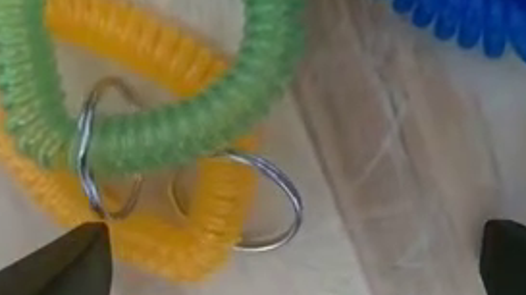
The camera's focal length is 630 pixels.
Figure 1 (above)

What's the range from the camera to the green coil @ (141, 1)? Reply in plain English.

Depth: 9.9 cm.

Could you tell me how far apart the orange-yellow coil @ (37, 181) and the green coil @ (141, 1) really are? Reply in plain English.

Around 3.5 cm, point to point.

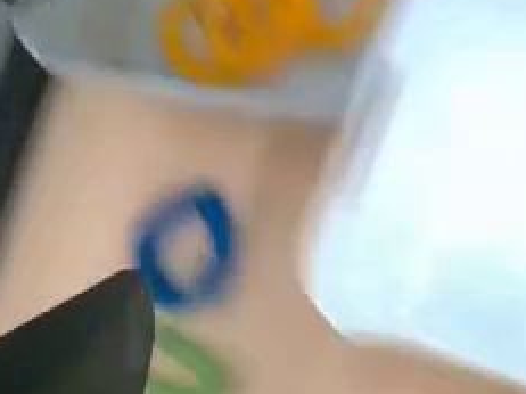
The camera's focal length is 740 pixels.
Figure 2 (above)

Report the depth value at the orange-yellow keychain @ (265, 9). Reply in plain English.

It's about 33.3 cm away.

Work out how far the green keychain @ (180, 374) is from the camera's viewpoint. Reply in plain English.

I'd estimate 32.3 cm.

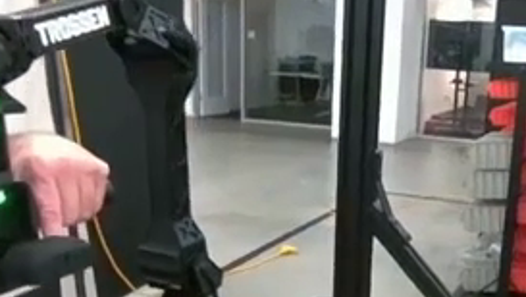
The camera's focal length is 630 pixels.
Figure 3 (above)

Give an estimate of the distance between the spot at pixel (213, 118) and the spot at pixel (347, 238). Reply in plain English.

That's roughly 523.1 cm.

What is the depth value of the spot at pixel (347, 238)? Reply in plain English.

Roughly 70.1 cm.

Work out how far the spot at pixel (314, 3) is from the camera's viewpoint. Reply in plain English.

547.4 cm or so.

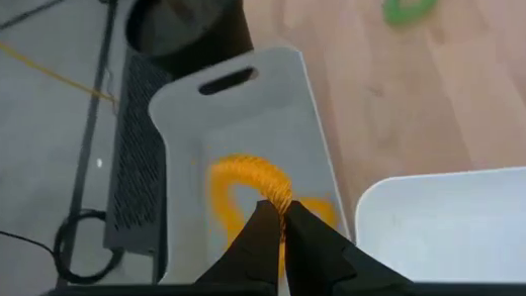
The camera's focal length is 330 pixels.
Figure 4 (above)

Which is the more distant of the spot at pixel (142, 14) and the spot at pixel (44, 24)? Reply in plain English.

The spot at pixel (44, 24) is the farther one.

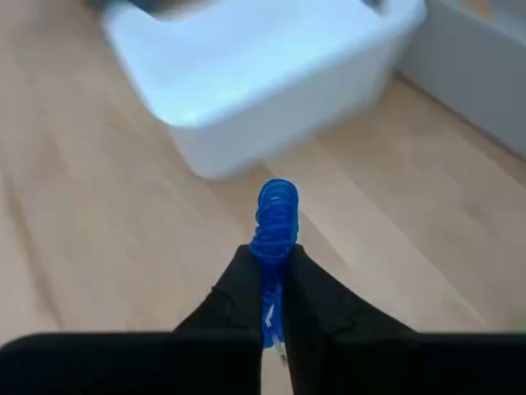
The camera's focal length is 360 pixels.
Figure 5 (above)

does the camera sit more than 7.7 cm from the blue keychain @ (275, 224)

yes

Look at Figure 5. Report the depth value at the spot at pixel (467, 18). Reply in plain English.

I'd say 23.5 cm.

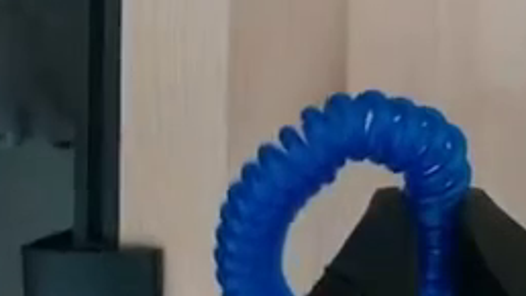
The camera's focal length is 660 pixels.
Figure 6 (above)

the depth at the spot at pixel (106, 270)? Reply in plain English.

Roughly 27.1 cm from the viewpoint.

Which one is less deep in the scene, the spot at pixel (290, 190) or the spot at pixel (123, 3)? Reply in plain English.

The spot at pixel (290, 190), by the look of it.

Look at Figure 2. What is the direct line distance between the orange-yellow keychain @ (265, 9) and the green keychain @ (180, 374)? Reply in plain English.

roughly 16.5 cm

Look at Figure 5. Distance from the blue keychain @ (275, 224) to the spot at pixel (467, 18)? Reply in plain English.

It comes to 22.0 cm.

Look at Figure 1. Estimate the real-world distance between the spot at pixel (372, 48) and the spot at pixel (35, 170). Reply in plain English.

Somewhere around 5.8 cm.

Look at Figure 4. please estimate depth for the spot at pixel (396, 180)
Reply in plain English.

Its depth is about 17.4 cm.

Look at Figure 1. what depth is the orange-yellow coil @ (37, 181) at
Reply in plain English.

Approximately 10.3 cm.

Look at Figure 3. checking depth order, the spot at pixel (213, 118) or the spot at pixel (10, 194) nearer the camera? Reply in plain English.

That's the spot at pixel (10, 194).

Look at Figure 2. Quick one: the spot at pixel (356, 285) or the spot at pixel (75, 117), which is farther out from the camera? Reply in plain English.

The spot at pixel (75, 117) is the more distant one.

